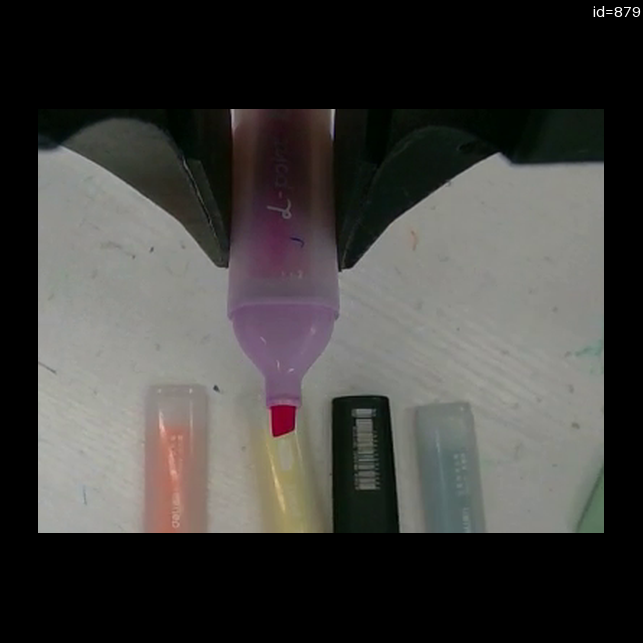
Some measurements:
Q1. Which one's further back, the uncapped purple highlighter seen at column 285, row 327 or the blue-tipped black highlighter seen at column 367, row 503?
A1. The blue-tipped black highlighter

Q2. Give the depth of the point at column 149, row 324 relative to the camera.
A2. Approx. 9in

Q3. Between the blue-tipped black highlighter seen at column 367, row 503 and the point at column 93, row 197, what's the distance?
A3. Approx. 7in

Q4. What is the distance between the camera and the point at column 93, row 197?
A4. Approx. 10in

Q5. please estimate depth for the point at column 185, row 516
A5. Approx. 8in

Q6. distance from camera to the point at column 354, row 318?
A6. Approx. 10in

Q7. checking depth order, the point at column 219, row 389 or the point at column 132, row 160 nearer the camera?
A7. The point at column 132, row 160

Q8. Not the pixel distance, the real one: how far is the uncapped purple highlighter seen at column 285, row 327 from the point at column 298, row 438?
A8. Approx. 5in

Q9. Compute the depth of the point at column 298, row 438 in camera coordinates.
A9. Approx. 9in

